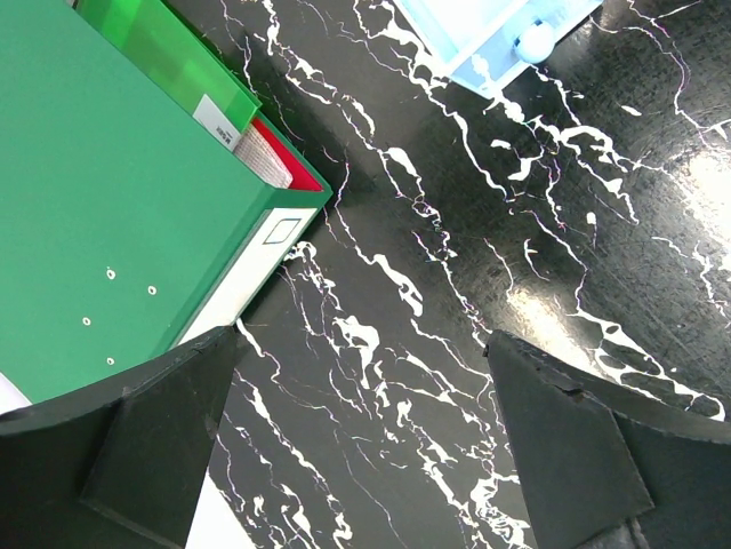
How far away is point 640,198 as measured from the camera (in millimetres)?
241

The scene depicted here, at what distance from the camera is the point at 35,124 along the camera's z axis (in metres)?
0.287

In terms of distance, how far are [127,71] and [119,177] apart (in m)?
0.064

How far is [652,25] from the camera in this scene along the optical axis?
0.226 m

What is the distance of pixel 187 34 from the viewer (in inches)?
13.69

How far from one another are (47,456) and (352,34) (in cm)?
30.5

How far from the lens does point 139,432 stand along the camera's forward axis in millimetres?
86

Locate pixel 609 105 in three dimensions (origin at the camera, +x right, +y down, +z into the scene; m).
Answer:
(0.132, -0.094, 0.240)

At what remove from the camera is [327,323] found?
0.346 metres

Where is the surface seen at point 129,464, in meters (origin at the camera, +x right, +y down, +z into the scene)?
(-0.045, 0.035, 0.083)

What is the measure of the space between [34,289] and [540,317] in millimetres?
368

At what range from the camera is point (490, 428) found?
30.0cm

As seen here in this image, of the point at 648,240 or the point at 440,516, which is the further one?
the point at 440,516

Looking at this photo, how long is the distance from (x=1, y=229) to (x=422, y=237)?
0.310 m

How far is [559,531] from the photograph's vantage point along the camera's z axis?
97 millimetres

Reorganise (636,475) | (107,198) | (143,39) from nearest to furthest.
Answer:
(636,475) → (107,198) → (143,39)

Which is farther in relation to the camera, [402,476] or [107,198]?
[402,476]

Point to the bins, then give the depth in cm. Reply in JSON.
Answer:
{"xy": [486, 34], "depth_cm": 19.0}
